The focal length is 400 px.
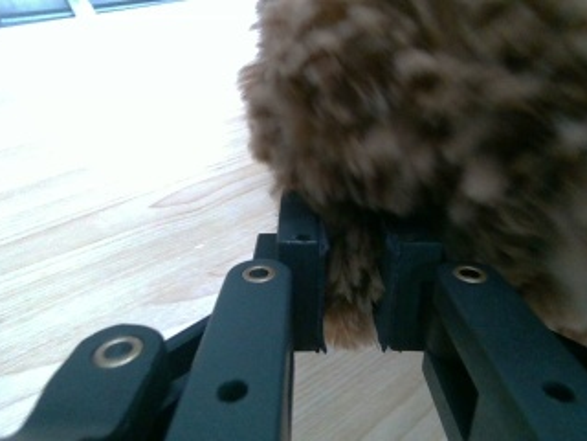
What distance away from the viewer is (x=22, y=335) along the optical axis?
0.179m

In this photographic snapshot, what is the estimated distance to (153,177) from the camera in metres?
0.241

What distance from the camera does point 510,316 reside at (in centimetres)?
6.3

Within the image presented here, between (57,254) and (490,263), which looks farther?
(57,254)

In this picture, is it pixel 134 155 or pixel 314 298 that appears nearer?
pixel 314 298

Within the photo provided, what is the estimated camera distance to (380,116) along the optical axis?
0.080 m

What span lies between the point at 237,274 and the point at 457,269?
0.141 ft

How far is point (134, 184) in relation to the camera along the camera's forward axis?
236 millimetres

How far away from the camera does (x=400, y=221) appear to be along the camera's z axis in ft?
0.291

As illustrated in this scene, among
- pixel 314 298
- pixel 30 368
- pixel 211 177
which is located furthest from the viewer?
pixel 211 177

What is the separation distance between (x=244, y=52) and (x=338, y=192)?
0.280 meters

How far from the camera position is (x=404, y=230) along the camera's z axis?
85mm

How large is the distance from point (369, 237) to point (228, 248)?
0.136 metres

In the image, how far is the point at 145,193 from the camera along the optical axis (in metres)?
0.233

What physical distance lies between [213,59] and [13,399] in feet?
0.848

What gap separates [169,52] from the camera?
1.042ft

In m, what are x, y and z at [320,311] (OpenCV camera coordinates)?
(0.006, 0.020, 0.086)

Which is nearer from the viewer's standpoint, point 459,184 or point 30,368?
point 459,184

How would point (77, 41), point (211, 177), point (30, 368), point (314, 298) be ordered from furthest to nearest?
point (77, 41)
point (211, 177)
point (30, 368)
point (314, 298)

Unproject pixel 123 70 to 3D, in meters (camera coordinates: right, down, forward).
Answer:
(-0.124, -0.110, 0.296)

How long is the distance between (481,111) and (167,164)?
210 mm

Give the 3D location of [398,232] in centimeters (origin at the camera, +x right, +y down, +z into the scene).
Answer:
(2.3, 0.3, 8.4)

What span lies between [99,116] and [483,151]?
0.842 ft
